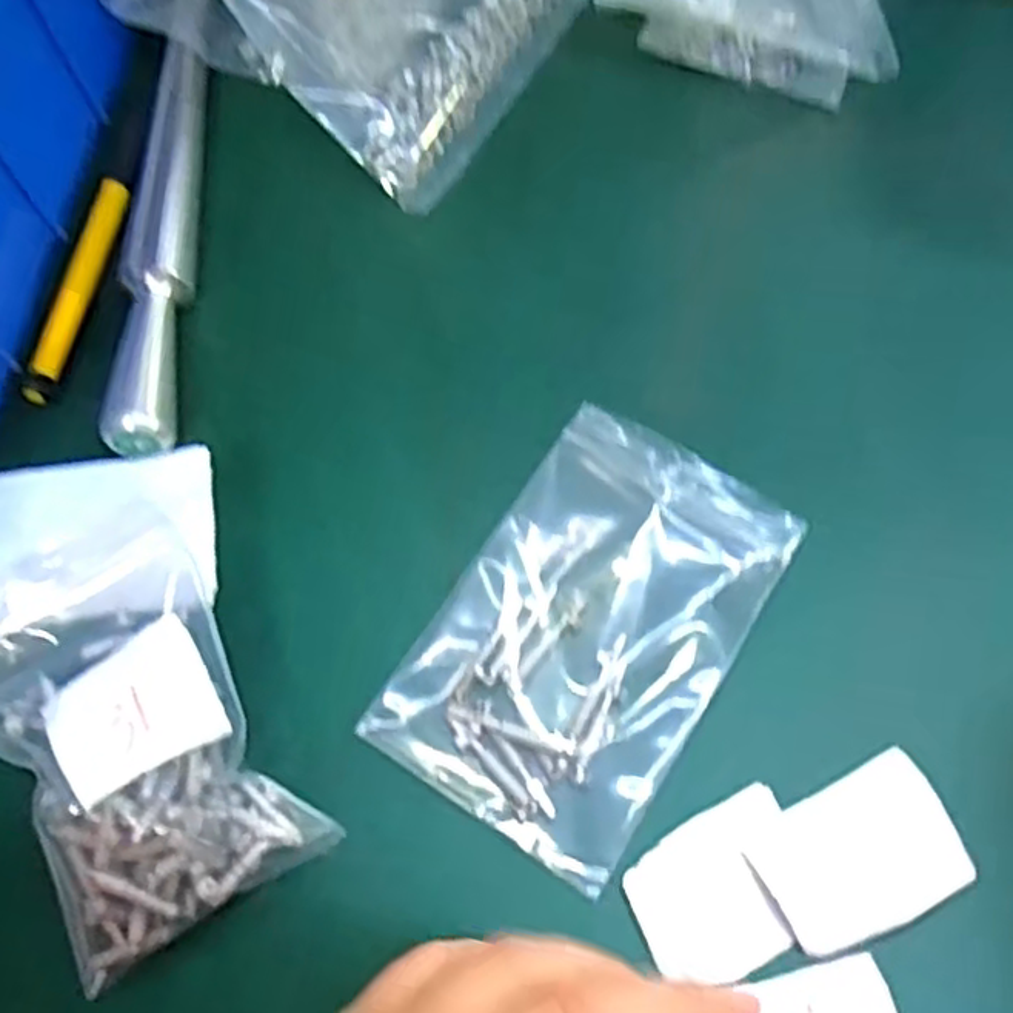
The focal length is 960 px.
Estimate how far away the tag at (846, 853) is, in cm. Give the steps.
Edges: (778, 909), (946, 809)
Real size across the line of sight ≈ 5.2 cm
Apparent size = √((946 − 778)² + (909 − 809)²) = 196 px
Distance = focal length × real size ÷ apparent size = 960 × 5.2 ÷ 196 = 25.5 cm
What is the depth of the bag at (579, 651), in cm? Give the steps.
Edges: (715, 469), (473, 818)
Real size across the line of sight ≈ 12.3 cm
Apparent size = √((715 − 473)² + (818 − 469)²) = 425 px
Distance = focal length × real size ÷ apparent size = 960 × 12.3 ÷ 425 = 27.8 cm
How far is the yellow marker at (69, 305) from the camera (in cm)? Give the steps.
Edges: (120, 182), (31, 401)
Real size across the line of sight ≈ 8.3 cm
Apparent size = √((120 − 31)² + (401 − 182)²) = 236 px
Distance = focal length × real size ÷ apparent size = 960 × 8.3 ÷ 236 = 33.8 cm
